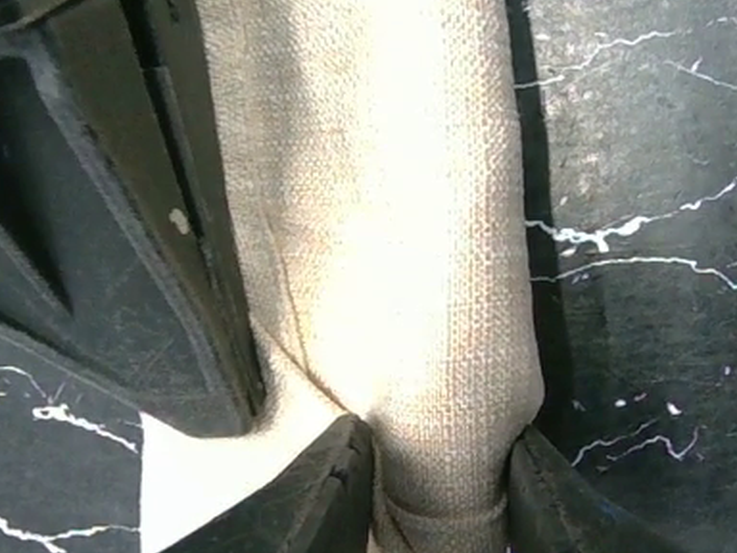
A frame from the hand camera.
**Question:** Along the viewing direction, how far away is the spot at <407, 221>? No need to be exact.
**Answer:** Roughly 137 mm.

**Question:** what is distance of the spot at <628, 398> to the camera
No need to be exact.
**Answer:** Roughly 144 mm.

**Question:** Can you see whether the spot at <561, 204> or the spot at <595, 502> is farther from the camera?
**Answer:** The spot at <561, 204>.

